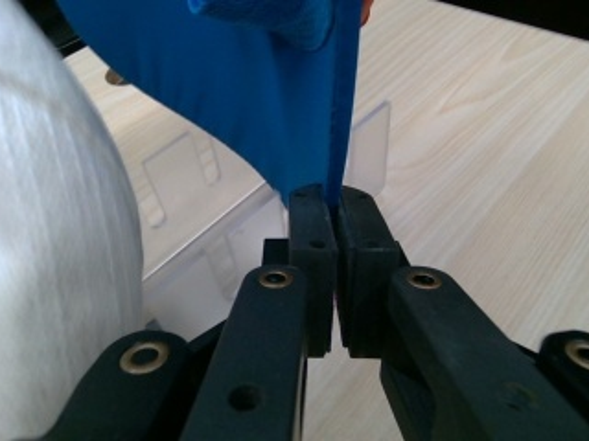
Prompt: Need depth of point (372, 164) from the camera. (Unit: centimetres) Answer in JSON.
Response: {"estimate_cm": 22.2}

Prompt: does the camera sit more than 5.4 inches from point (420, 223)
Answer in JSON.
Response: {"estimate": true}

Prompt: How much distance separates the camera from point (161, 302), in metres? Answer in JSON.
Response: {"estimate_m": 0.150}

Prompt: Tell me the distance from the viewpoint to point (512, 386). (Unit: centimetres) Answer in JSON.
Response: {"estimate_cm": 5.1}

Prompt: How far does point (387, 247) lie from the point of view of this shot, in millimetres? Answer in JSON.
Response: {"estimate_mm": 82}

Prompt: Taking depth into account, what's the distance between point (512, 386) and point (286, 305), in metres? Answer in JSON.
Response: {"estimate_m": 0.035}

